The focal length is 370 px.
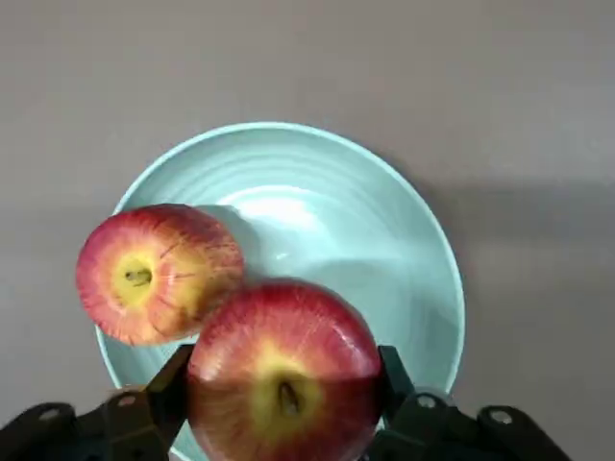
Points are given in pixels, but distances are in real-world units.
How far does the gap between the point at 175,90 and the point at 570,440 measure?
0.975 ft

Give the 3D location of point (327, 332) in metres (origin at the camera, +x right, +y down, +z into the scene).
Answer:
(0.006, 0.031, 0.118)

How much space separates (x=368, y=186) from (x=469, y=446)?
0.402 feet

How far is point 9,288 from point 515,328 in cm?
32.0

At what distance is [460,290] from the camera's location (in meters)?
0.177

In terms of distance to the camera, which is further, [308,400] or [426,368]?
[426,368]

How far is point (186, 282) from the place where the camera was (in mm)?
160

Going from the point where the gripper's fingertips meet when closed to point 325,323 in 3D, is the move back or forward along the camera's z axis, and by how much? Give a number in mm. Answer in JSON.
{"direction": "back", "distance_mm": 37}

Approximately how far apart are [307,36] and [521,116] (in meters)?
0.121

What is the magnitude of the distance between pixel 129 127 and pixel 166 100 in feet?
0.096

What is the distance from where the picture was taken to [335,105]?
0.669 feet

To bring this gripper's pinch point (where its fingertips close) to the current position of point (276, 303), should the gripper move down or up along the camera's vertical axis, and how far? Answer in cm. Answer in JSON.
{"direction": "up", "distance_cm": 2.9}

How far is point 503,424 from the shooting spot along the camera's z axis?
0.299ft

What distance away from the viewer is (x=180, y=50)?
21.4 cm

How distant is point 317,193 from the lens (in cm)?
20.1

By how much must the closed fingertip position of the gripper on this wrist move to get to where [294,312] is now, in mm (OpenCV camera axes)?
(4, -26, -36)

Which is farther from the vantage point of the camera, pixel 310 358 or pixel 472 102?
pixel 472 102

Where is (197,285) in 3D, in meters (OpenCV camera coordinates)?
(-0.049, 0.022, 0.162)

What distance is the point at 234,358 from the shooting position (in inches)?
4.62

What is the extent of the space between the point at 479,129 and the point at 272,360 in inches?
6.22

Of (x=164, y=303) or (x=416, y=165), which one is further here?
(x=416, y=165)

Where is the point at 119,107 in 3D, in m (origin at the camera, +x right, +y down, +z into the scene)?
(-0.115, -0.078, 0.224)

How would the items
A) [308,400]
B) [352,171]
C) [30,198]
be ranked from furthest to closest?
[30,198] > [352,171] > [308,400]

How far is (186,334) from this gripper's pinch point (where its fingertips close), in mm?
49

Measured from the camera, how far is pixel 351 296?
20.7 centimetres

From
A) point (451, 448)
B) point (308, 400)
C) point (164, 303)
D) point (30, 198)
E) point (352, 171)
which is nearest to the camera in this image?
point (451, 448)

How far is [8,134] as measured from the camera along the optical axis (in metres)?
0.238
